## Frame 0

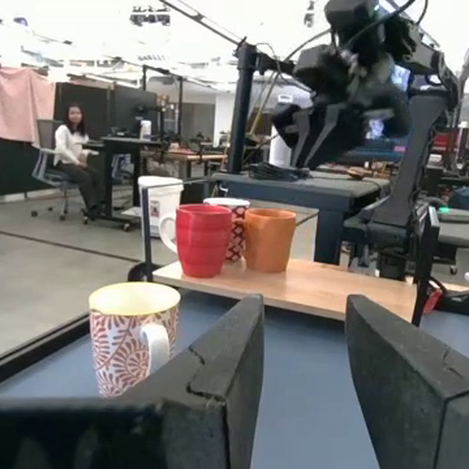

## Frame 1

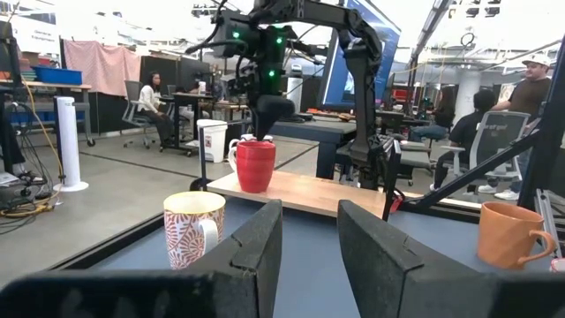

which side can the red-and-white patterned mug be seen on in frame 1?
left
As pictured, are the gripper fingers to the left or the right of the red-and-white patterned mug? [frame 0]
right
